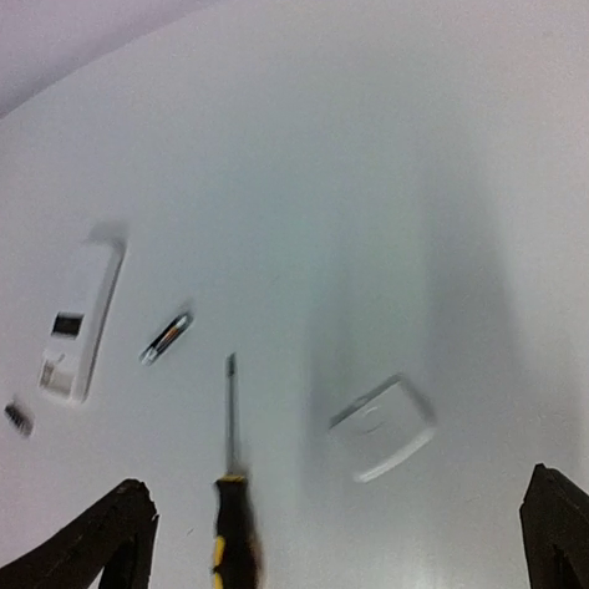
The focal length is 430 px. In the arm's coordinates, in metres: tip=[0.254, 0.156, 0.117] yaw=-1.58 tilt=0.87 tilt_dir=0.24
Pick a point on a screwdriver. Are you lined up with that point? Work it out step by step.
Screwdriver: pixel (235, 558)
Where the gripper would land, going straight down: (405, 475)
Error right in the picture: about -0.098 m
Error up in the picture: about -0.052 m
Picture right, in the arm's axes = (cos(yaw), sin(yaw)) = (cos(-1.58), sin(-1.58)) = (-0.009, -1.000)
Picture up, in the arm's axes = (-sin(yaw), cos(yaw)) = (1.000, -0.009)
Move = error right * picture right + error up * picture up = -0.098 * (-0.009, -1.000) + (-0.052) * (1.000, -0.009) = (-0.051, 0.098) m
New position = tip + move = (0.254, 0.156) + (-0.051, 0.098) = (0.203, 0.254) m
Length of the move = sqrt((-0.051)^2 + 0.098^2) = 0.110 m
Lined up (within 0.02 m)? 0.110 >= 0.02, so no
